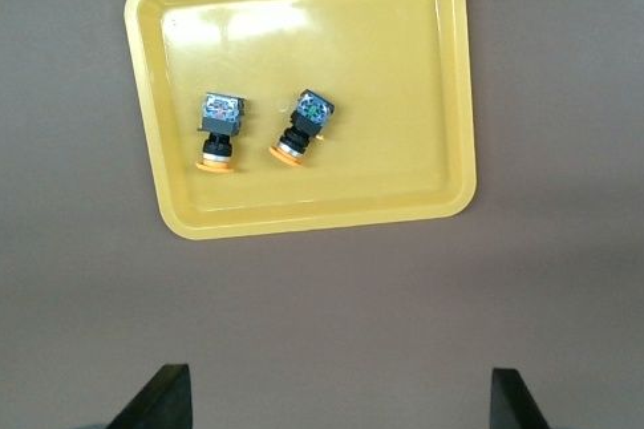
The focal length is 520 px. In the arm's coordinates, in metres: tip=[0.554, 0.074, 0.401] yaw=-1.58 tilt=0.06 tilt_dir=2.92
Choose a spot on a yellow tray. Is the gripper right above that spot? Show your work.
Yellow tray: pixel (391, 137)
Where the gripper would land: (371, 182)
Offset right in the picture: about 0.022 m
Offset up in the picture: about 0.049 m
Picture right, in the arm's axes = (cos(yaw), sin(yaw)) = (cos(-1.58), sin(-1.58)) = (-0.009, -1.000)
Picture up, in the arm's axes = (-sin(yaw), cos(yaw)) = (1.000, -0.009)
Move = offset right * picture right + offset up * picture up = 0.022 * (-0.009, -1.000) + 0.049 * (1.000, -0.009) = (0.049, -0.022) m
Goal = tip + move = (0.554, 0.074) + (0.049, -0.022) = (0.603, 0.052) m
Distance to move = sqrt(0.049^2 + (-0.022)^2) = 0.054 m
Lined up (within 0.02 m)? 0.054 >= 0.02, so no
